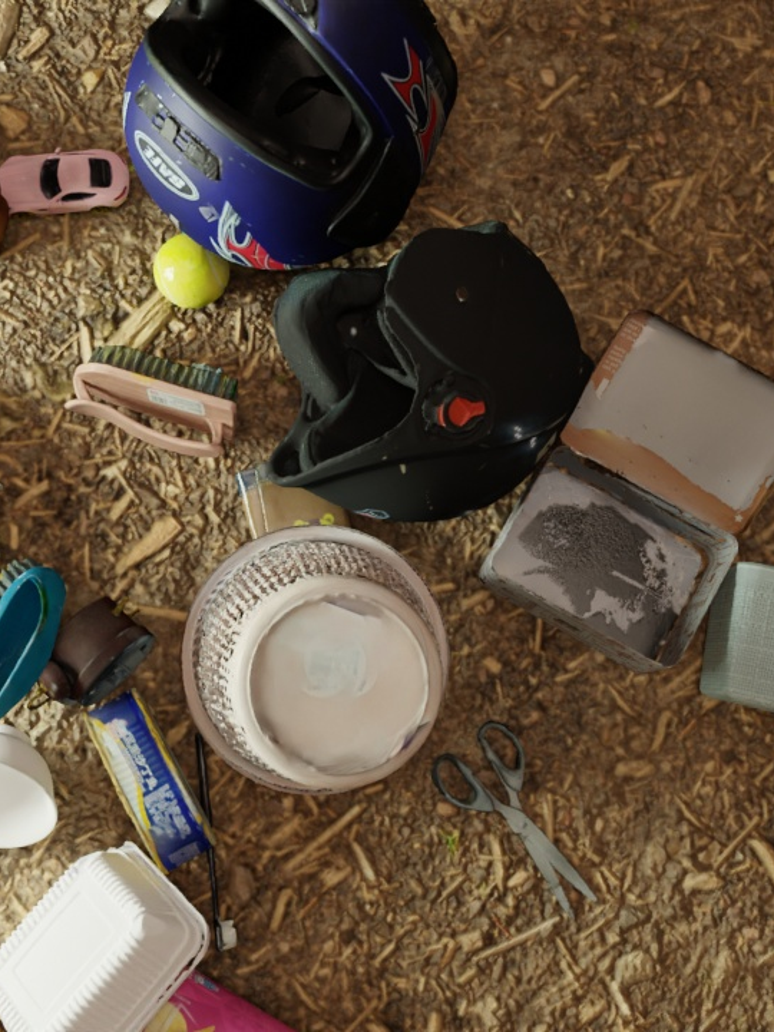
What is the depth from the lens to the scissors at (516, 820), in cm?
110.0
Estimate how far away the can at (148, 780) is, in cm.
106.6
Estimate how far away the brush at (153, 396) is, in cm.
112.5
